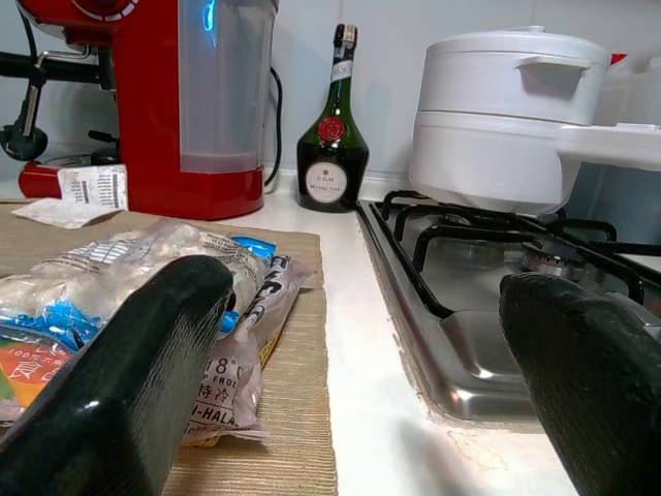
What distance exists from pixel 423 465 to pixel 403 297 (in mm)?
135

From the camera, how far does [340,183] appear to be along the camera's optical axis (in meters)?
0.55

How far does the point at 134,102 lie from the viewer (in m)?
0.42

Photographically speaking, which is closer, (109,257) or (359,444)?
(359,444)

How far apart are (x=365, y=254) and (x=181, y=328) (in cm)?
33.3

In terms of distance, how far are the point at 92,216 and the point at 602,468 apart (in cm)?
43.1

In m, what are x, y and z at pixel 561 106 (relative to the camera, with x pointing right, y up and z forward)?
(0.223, 0.129, 0.397)

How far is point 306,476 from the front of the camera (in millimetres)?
135

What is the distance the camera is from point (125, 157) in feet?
1.43

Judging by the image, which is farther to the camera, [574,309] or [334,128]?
[334,128]

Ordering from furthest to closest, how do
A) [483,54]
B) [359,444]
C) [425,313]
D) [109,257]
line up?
1. [483,54]
2. [425,313]
3. [109,257]
4. [359,444]

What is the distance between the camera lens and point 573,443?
0.07m

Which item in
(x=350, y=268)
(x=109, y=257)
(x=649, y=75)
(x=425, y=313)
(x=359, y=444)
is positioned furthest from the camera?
(x=649, y=75)

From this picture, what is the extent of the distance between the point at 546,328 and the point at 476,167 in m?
0.37

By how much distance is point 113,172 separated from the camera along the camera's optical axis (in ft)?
1.44

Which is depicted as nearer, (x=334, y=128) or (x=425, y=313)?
(x=425, y=313)

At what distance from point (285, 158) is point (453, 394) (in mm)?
518

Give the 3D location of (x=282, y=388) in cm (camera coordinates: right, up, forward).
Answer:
(-2.0, -6.2, 17.7)

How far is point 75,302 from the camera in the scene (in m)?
0.15

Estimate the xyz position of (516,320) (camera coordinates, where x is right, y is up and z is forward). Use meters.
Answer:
(0.043, -0.018, 0.095)

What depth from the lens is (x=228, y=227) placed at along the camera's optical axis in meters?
0.42

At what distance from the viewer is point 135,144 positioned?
1.419 ft

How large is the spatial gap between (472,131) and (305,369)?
32.0cm
